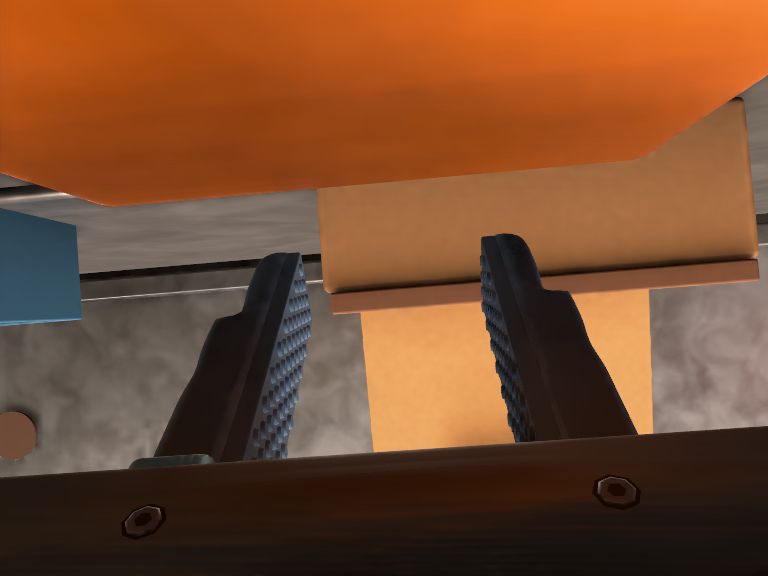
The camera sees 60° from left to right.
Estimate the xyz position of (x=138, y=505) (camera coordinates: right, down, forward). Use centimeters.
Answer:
(-2.7, 2.4, 7.4)

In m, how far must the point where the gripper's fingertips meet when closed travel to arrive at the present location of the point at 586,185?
0.112

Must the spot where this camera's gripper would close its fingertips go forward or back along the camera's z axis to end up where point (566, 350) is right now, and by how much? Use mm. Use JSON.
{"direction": "back", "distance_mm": 51}

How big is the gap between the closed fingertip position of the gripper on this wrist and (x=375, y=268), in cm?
8.2

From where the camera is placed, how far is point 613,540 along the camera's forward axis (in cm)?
6.3

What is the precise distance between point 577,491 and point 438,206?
0.183m

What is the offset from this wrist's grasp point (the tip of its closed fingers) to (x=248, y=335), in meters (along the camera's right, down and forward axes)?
(-0.028, 0.011, -0.038)

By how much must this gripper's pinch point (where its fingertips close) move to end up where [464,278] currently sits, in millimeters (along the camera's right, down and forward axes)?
(27, -1, 80)

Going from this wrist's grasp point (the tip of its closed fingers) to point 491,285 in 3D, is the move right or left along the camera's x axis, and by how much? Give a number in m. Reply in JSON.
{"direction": "right", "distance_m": 0.021}

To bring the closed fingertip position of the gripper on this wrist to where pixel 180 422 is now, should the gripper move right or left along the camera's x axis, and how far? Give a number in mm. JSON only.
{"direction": "left", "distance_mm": 35}

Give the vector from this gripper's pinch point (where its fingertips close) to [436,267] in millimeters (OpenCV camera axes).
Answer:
(17, -5, 80)

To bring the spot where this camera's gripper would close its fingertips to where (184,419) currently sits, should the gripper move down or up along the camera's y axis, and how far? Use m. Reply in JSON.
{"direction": "down", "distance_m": 0.023}

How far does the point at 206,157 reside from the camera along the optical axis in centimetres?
6.9

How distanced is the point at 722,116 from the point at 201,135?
0.232m

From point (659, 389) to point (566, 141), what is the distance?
1014 millimetres

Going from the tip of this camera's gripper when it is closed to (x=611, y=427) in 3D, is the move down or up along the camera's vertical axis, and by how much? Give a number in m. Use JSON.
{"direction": "down", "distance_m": 0.022}

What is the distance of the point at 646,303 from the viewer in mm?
350

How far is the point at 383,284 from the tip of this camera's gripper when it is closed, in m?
0.081

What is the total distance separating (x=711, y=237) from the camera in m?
0.239

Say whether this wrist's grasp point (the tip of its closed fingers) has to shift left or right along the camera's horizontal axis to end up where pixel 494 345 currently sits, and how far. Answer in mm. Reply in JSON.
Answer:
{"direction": "right", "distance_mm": 21}
